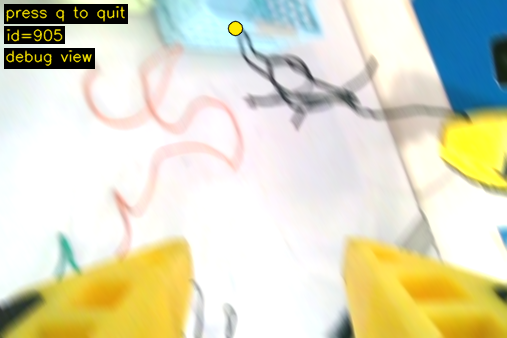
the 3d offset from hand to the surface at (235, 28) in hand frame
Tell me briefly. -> It needs 3.1 cm to the left, 1.2 cm up and 29.3 cm forward.
